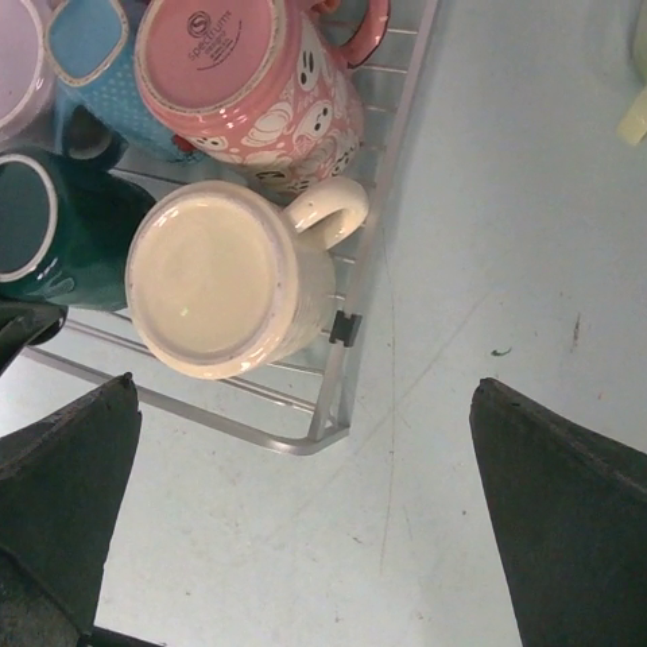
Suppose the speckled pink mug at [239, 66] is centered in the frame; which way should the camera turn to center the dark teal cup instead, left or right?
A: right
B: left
B
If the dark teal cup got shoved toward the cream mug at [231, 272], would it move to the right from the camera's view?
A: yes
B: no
A
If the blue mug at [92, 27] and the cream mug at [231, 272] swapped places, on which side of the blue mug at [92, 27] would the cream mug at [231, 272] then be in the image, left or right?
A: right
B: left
B
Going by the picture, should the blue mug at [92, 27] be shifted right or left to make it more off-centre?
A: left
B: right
A
